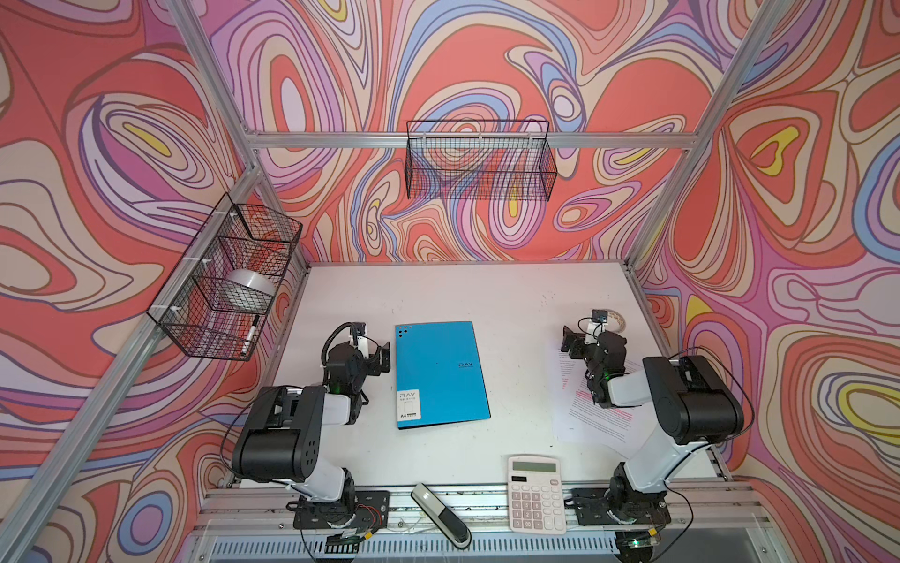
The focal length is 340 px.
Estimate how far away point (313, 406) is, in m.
0.490
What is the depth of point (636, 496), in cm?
64.1
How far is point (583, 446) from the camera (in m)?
0.844
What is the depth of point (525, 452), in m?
0.826
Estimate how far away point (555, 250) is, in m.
1.257
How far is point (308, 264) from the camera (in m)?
1.257
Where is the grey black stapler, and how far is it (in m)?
(420, 493), 0.753 m
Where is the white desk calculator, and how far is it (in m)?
(535, 489), 0.754 m
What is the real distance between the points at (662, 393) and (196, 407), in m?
0.914
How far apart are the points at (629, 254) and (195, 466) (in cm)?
140.8
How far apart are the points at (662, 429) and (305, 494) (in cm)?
57.8
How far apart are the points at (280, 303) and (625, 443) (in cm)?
107.6
